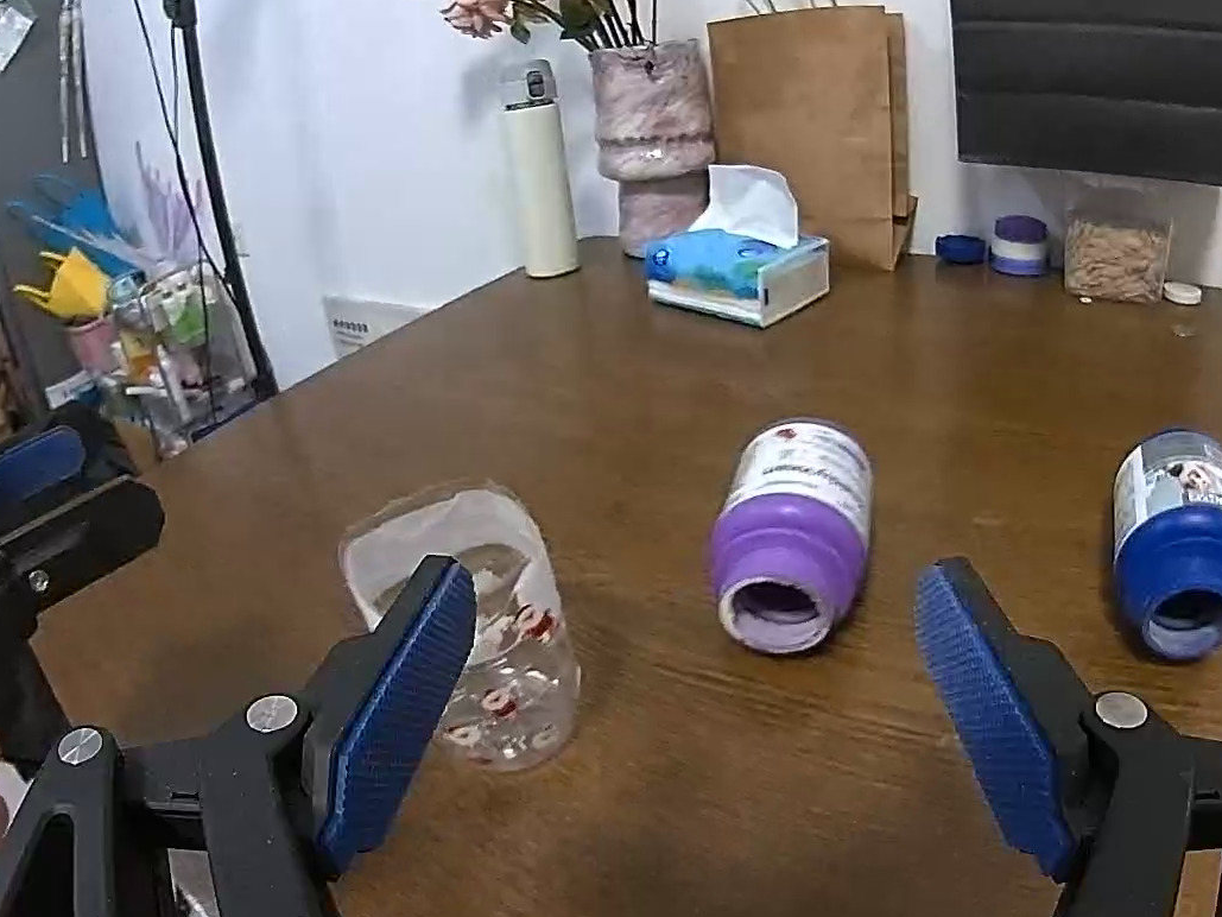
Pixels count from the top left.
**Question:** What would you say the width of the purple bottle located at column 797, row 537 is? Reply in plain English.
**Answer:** For the purple bottle located at column 797, row 537, the width is 6.4 cm.

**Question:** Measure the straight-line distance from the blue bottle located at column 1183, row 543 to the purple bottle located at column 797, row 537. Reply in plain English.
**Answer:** The distance from the blue bottle located at column 1183, row 543 to the purple bottle located at column 797, row 537 is 15.2 cm.

